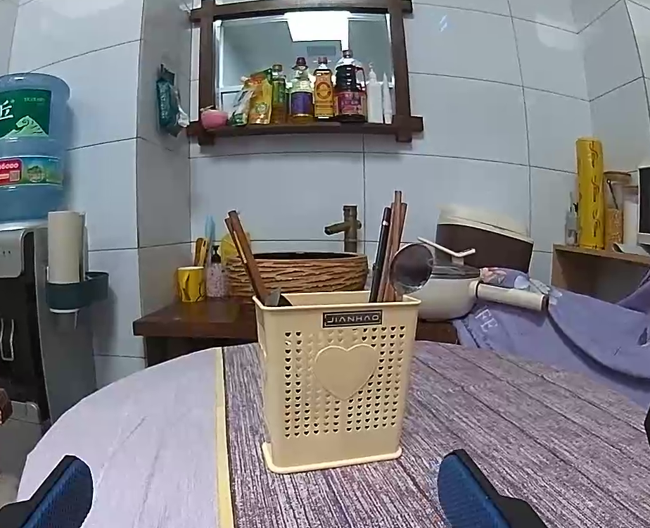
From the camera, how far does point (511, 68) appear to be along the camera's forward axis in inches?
53.81

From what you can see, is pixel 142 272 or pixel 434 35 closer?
pixel 142 272

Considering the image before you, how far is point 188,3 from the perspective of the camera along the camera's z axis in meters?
1.336

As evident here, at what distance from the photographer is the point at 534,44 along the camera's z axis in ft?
4.434

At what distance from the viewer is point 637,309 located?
33.14 inches

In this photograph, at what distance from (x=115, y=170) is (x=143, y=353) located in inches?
20.04

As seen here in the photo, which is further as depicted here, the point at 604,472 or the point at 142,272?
the point at 142,272

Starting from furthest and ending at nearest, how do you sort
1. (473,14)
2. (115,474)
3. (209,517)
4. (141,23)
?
1. (473,14)
2. (141,23)
3. (115,474)
4. (209,517)

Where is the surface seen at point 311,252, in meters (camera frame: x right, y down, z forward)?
(-0.042, -0.037, 1.360)

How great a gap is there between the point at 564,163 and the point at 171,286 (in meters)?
1.431

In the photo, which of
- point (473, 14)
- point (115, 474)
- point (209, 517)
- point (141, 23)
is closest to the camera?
point (209, 517)

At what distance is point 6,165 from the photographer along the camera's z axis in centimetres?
80.7

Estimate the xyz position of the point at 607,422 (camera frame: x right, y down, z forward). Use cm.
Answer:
(37.0, 18.0, 43.9)

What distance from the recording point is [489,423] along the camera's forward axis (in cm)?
46.3

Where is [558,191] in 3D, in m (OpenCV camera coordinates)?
(0.849, -0.290, 1.397)

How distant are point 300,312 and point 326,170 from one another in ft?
3.722

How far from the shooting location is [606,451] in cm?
37.0

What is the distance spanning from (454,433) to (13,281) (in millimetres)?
917

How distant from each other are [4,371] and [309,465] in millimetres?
899

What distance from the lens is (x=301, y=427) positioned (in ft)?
1.183

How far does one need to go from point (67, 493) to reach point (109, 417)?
43.3cm

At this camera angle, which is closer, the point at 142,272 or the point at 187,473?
the point at 187,473

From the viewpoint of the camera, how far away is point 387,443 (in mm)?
386
